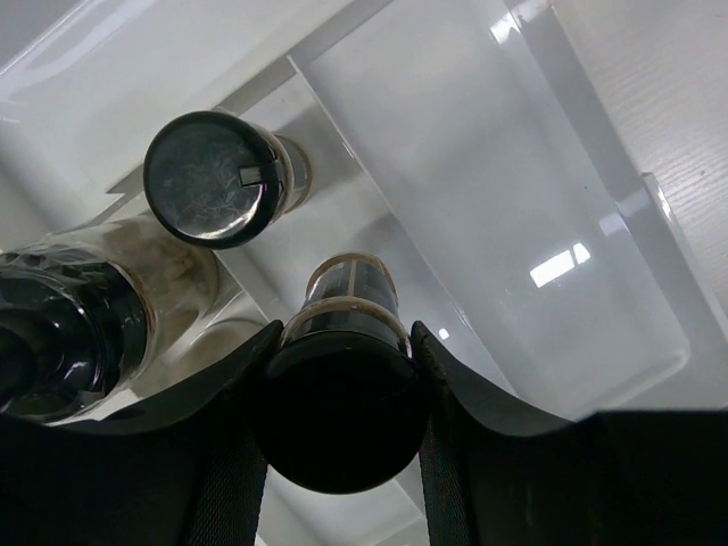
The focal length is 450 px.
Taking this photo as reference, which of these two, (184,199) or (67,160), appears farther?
(67,160)

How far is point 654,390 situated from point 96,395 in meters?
0.289

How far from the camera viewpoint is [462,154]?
0.232 metres

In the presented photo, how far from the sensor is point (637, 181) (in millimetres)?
220

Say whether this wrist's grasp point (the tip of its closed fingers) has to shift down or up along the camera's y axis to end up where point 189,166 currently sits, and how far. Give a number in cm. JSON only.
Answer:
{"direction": "up", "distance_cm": 4.9}

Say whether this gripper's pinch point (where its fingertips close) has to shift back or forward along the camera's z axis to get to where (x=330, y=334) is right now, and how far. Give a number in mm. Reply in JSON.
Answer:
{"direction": "back", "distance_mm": 51}

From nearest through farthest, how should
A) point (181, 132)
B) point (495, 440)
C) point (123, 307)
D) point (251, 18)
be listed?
point (495, 440) < point (181, 132) < point (123, 307) < point (251, 18)

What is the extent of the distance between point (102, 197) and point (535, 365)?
0.259 meters

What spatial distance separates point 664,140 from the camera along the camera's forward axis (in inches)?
9.17

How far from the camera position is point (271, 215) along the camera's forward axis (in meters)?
0.138

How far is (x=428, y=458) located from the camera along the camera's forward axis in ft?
0.345

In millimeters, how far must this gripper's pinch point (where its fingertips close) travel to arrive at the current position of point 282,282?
107

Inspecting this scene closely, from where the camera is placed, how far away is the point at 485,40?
8.62 inches

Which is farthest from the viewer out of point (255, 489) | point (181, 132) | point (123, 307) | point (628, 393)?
point (628, 393)

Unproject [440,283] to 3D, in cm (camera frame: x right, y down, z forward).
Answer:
(4.3, 0.4, 24.9)

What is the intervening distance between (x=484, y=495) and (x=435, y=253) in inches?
7.48

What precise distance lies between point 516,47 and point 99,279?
0.213 metres

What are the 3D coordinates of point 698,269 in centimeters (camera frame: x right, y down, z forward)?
(18.7, -0.5, 24.7)

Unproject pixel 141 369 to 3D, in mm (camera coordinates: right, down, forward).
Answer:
(-83, 34, 166)

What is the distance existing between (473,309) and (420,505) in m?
0.131

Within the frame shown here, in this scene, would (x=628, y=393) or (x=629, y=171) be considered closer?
(x=629, y=171)

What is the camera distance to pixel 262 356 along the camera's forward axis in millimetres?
114

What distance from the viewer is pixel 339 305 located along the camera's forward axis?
120 mm

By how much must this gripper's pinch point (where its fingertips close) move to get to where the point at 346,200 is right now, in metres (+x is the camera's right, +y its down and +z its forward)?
(-0.003, -0.057, 0.088)

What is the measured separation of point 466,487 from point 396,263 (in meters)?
0.184

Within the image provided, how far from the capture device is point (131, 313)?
15.4 centimetres

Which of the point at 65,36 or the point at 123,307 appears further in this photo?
the point at 65,36
